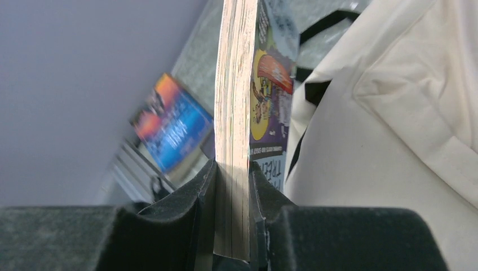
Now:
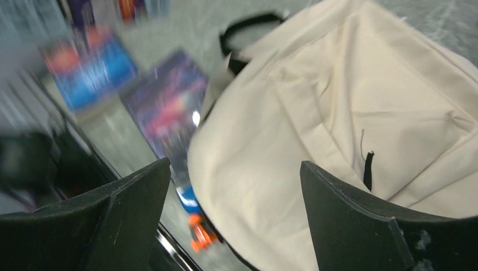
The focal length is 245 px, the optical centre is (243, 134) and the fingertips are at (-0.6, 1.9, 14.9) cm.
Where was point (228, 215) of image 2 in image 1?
out of view
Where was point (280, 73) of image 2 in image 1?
[373, 85]
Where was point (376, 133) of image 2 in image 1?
out of view
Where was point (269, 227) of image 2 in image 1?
out of view
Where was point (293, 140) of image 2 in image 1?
[417, 167]
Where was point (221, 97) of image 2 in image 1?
[306, 132]
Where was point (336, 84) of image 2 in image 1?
[461, 77]
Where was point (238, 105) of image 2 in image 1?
[330, 139]
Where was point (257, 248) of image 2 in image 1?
out of view
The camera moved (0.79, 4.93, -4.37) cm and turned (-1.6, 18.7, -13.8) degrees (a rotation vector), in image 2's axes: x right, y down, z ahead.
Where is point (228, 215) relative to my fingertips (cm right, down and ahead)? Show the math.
Same point in image 1: out of view, so can't triangulate
Depth ≈ 27.0 cm
Right of the camera = (x − centre x) × depth / focal length = (228 − 243) × 27.0 / 245 = -1.7 cm
Down from the camera = (y − centre y) × depth / focal length = (215 − 134) × 27.0 / 245 = 8.9 cm
Offset = (right, down, depth) − fingertips = (-1.7, 8.9, 27.0) − (-0.6, 1.9, 14.9) = (-1.1, 7.0, 12.1) cm
Would the fingertips close on that exact spot? no
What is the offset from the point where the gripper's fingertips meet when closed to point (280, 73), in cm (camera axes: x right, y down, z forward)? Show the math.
Same point in image 1: (373, 85)
Lens distortion: small
Without the rotation = (373, 85) rotated by (1.6, -18.7, 13.8) degrees = (291, 104)
Parallax in y = 104 − 73 = 31 px
Pixels from centre = 104 − 134 = -30 px
Depth = (focal length × move down − pixels from centre × move ahead) / parallax = (245 × 4.93 − (-30) × (-4.37)) / 31 = (1207.85 − 131.1) / 31 = 1076.75 / 31 = 34.7 cm
Right of the camera = (x − centre x) × depth / focal length = (280 − 243) × 34.7 / 245 = 5.2 cm
Down from the camera = (y − centre y) × depth / focal length = (73 − 134) × 34.7 / 245 = -8.6 cm
Offset = (right, down, depth) − fingertips = (5.2, -8.6, 34.7) − (-0.6, 1.9, 14.9) = (5.8, -10.5, 19.8) cm
Would the fingertips close on that exact spot? no
